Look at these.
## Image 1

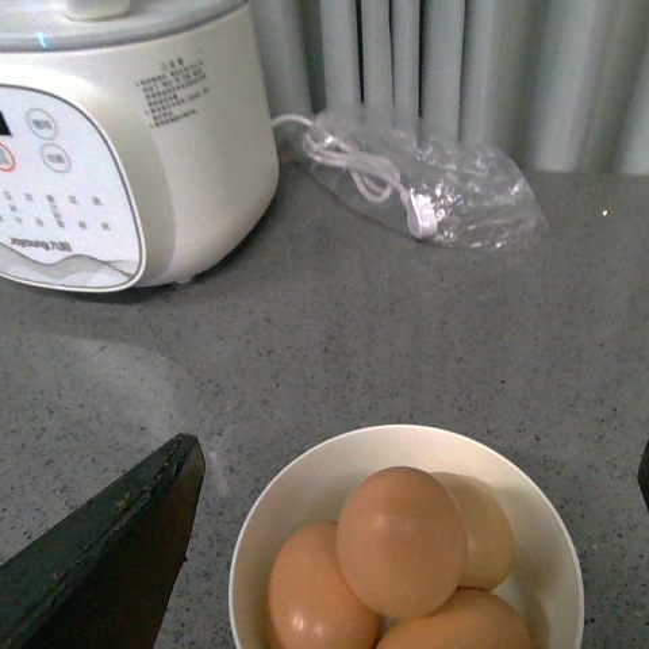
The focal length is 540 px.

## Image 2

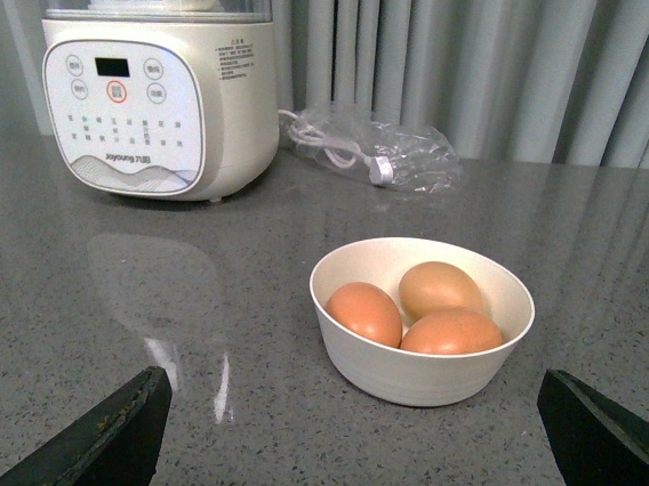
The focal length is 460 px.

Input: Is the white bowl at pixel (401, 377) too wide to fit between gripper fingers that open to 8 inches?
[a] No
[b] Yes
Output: a
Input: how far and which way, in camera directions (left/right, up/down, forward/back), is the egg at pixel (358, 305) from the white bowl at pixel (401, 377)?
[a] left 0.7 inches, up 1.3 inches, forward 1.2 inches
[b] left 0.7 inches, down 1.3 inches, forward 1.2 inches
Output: a
